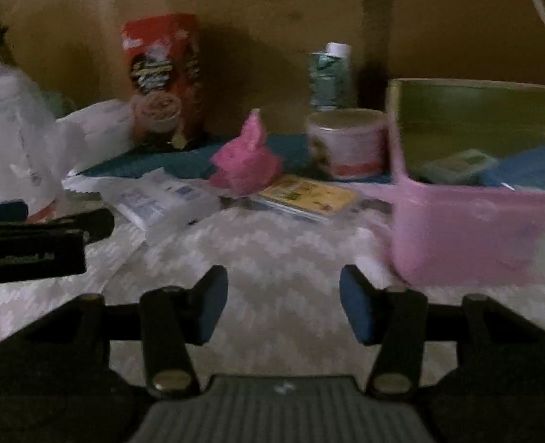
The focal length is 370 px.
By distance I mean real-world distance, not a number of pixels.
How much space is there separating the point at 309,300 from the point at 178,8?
19.11 inches

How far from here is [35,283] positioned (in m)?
0.244

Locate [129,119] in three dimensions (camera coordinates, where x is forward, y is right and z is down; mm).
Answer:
(489, -207, -143)

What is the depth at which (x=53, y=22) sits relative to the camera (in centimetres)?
51.9

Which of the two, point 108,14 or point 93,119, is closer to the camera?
point 93,119

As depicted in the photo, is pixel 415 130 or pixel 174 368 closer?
pixel 174 368

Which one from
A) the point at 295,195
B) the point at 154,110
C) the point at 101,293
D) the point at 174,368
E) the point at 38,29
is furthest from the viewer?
the point at 38,29

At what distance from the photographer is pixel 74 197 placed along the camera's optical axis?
37.4cm

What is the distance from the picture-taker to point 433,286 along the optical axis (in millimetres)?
207

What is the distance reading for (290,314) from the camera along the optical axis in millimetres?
205

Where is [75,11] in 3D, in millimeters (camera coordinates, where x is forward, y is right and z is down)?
(506, -351, -357)

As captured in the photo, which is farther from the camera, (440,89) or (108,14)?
(108,14)

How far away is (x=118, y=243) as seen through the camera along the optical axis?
28.5cm

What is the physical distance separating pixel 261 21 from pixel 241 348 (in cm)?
45.2

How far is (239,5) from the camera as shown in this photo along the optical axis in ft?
1.526

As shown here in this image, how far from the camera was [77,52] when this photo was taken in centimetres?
54.8

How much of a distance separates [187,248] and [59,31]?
21.55 inches

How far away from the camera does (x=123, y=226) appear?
30.8 cm

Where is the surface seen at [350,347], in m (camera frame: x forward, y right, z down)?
(0.181, 0.040, 0.065)

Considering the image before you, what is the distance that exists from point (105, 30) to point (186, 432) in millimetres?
648

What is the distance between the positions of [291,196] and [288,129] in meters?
0.264

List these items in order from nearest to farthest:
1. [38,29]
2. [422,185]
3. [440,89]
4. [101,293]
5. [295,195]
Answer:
[422,185] → [101,293] → [295,195] → [440,89] → [38,29]

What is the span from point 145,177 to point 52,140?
10.7 centimetres
